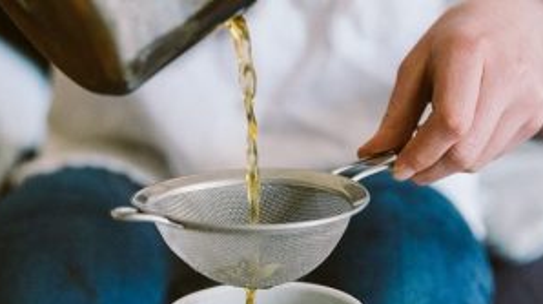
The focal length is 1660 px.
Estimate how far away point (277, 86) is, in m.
1.078
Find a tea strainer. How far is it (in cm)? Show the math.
Pixel: (265, 241)
Edges: (112, 215), (363, 208)
Size in pixels = sqrt((363 - 112)**2 + (215 - 208)**2) = 251 px
Physical size ~ 11.4 cm
Depth = focal length * physical size / size in pixels = 1660 * 11.4 / 251 = 75.4 cm
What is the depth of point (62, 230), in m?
0.980
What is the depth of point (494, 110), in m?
0.836
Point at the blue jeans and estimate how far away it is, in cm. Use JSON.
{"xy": [124, 277], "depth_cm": 97.7}
